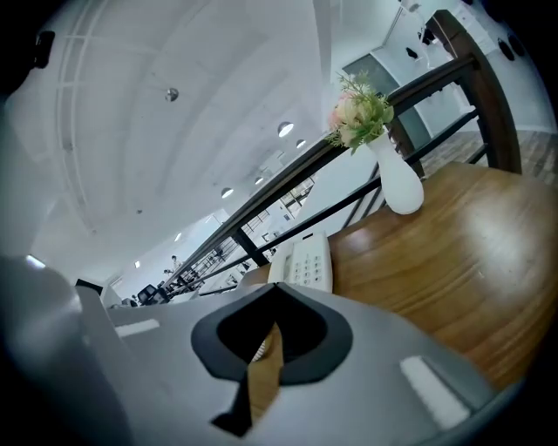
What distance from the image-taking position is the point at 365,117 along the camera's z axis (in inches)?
8.96

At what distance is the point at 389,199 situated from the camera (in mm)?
359

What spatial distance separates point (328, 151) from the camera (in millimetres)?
519

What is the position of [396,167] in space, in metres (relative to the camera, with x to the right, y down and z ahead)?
(0.360, -0.166, 0.306)

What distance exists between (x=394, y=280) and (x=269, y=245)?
697mm

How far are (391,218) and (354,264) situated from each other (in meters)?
0.220

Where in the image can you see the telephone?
(305, 260)

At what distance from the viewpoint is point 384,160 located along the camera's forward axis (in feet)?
1.056

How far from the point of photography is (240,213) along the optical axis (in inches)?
30.83

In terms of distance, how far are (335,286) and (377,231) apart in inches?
9.34

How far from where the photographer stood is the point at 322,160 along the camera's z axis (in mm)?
545

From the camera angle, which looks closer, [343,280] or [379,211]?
[343,280]

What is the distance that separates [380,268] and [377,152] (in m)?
0.339

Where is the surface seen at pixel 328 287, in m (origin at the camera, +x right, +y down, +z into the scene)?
(0.130, 0.173, 0.311)

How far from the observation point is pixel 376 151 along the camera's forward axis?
0.319 m

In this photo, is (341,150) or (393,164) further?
(341,150)

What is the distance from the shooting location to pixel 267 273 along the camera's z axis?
0.688 metres

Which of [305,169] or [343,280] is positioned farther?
[305,169]
